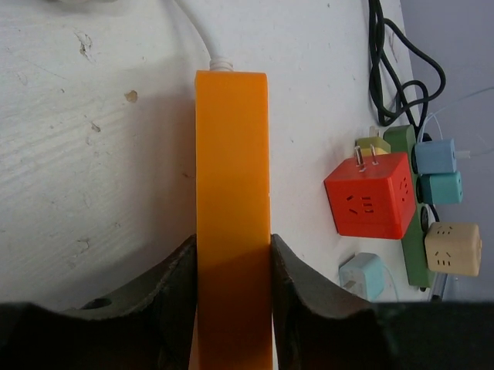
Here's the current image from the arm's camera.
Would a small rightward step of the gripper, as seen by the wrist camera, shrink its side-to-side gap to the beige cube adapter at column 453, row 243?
yes
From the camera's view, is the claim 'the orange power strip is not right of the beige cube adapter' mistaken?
no
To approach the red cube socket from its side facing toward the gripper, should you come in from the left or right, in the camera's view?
left
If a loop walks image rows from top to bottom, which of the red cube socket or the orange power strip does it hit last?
the red cube socket
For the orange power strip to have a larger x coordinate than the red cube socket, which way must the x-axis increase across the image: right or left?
left
